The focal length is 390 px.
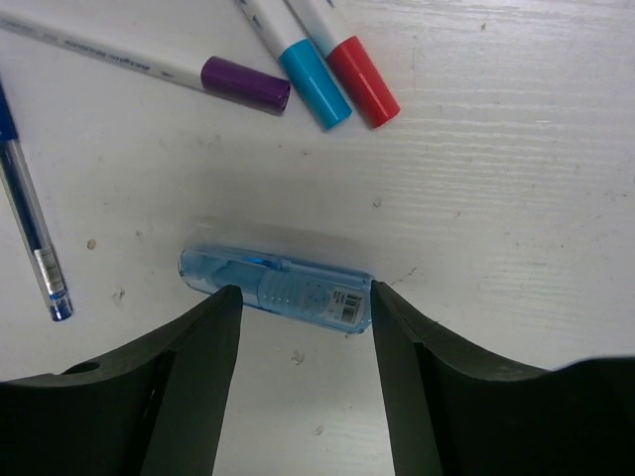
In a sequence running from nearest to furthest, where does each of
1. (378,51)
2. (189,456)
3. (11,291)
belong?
1. (189,456)
2. (378,51)
3. (11,291)

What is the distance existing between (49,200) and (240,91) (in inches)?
3.96

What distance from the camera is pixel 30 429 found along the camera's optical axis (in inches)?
1.84

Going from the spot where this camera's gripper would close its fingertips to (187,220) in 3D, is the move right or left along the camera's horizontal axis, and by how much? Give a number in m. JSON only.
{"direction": "left", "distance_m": 0.051}

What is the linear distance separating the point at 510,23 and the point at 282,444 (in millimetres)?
212

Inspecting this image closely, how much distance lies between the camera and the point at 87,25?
0.141 metres

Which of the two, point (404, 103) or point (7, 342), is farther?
point (7, 342)

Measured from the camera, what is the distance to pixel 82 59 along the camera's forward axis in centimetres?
14.7

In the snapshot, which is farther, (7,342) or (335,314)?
(7,342)

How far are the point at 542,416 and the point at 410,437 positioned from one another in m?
0.053

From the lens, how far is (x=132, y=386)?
6.5 cm

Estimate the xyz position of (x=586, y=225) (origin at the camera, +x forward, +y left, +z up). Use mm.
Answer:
(151, -104, 6)

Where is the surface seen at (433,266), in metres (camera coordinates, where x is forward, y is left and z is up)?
(0.163, -0.047, -0.010)

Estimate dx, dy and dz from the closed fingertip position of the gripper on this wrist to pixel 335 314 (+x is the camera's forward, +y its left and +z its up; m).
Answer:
(0.009, -0.012, -0.010)

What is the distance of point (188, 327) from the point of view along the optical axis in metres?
0.099

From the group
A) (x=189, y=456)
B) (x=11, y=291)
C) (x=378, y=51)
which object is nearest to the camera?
(x=189, y=456)

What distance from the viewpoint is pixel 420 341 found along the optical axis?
8.7 centimetres

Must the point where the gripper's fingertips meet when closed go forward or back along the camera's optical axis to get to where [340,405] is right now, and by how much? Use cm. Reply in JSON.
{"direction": "forward", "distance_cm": 4.2}

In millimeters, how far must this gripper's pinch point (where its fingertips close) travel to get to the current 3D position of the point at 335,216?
33

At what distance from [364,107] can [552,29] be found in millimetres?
67

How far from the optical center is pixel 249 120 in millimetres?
150

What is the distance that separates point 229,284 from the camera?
6.34 inches

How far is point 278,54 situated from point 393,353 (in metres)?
0.105

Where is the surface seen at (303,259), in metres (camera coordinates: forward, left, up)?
(0.167, 0.007, -0.008)

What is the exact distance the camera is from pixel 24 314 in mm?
191

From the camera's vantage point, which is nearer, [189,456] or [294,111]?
[189,456]

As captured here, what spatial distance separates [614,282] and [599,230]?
0.024m
